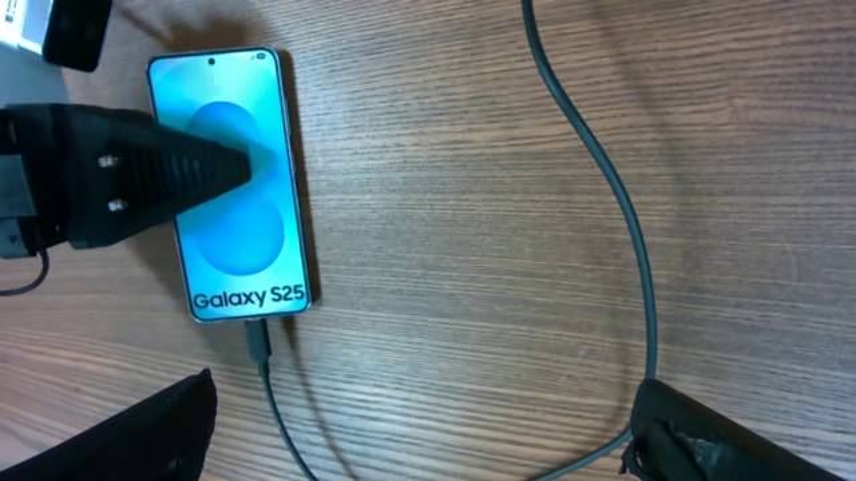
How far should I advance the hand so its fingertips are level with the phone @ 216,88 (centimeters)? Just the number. 16.8
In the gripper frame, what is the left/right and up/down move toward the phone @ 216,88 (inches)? left: 4.4, up: 1.9
